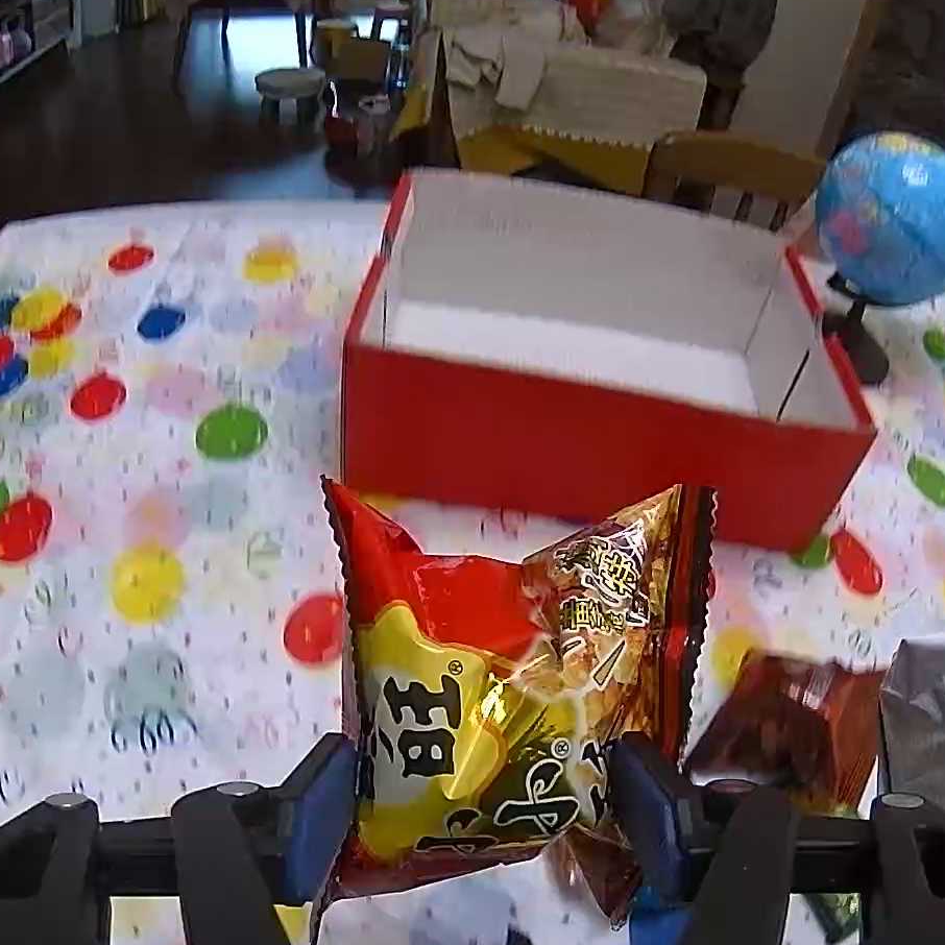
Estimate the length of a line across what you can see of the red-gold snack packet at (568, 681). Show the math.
True span: about 7.0 cm
Edges: (356, 686), (692, 679)
Apparent span = sqrt((692 - 356)^2 + (686 - 679)^2) = 336 px
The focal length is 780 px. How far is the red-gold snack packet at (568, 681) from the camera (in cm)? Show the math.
Distance from the camera = focal length * true span / apparent span = 780 * 7.0 / 336 = 16.2 cm
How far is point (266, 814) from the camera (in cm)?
9.9
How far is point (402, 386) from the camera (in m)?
0.375
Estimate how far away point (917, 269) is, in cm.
48.8
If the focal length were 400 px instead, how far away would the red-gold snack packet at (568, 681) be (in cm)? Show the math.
Distance from the camera = focal length * true span / apparent span = 400 * 7.0 / 336 = 8.3 cm
